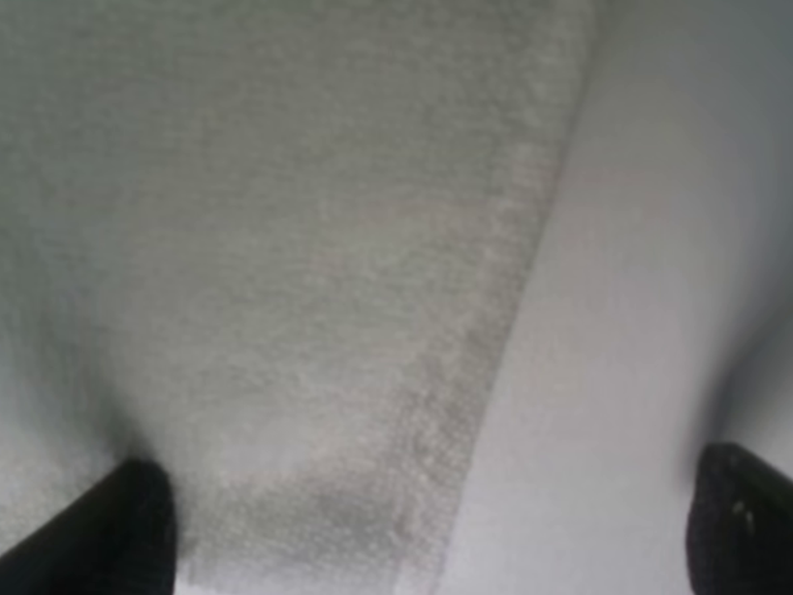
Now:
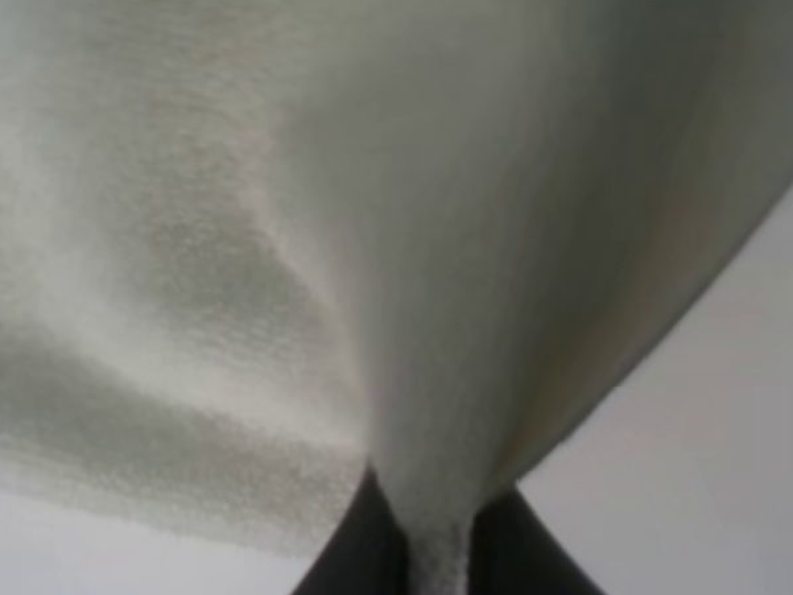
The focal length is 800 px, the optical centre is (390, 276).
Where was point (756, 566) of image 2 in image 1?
out of view
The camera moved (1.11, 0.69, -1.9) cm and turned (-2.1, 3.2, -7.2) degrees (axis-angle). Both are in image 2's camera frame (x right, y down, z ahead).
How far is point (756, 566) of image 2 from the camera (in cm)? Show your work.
In image 1: out of view, so can't triangulate
Depth by eye ≈ 16.8 cm
